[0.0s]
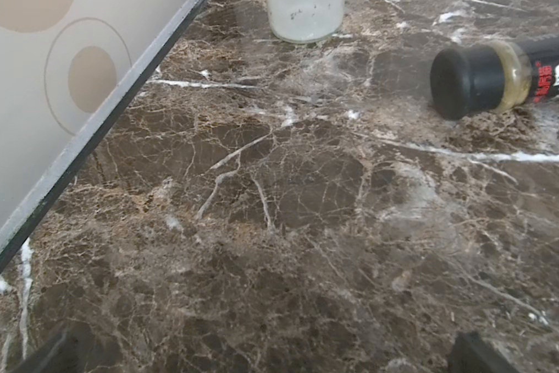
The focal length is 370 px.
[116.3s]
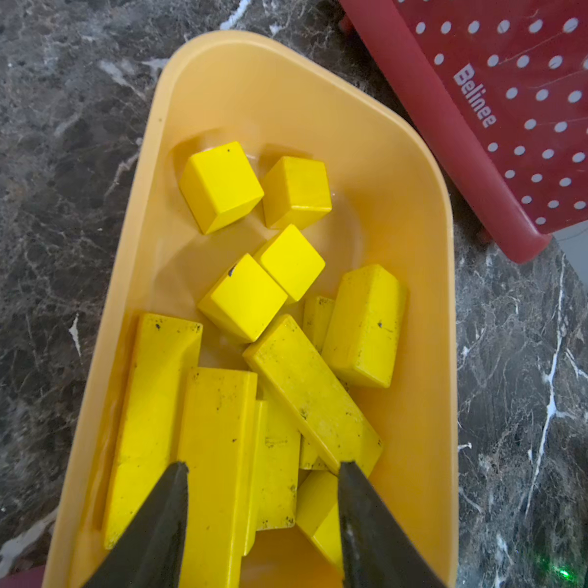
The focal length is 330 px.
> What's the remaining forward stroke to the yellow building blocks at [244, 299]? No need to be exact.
~80 millimeters
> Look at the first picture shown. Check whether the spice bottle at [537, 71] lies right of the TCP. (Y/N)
Y
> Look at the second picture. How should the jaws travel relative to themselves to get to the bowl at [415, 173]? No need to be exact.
90 millimeters right, 59 millimeters up, 140 millimeters forward
